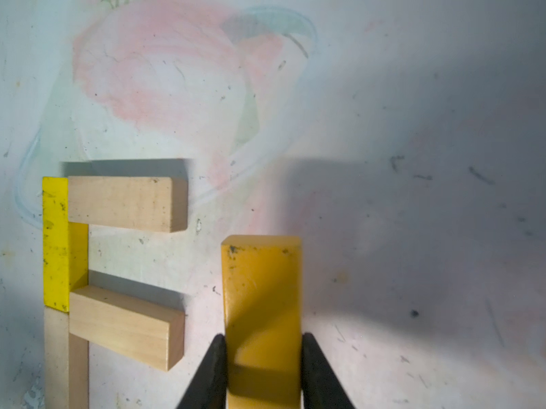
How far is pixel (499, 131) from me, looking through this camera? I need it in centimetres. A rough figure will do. ~10cm
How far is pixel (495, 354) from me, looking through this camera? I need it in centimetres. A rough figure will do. ~10cm
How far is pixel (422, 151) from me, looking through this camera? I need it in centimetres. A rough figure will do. ~11cm
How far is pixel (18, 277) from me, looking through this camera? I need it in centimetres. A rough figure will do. ~20cm
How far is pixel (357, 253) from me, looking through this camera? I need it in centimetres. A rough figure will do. ~11cm
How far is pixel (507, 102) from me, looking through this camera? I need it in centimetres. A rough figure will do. ~10cm
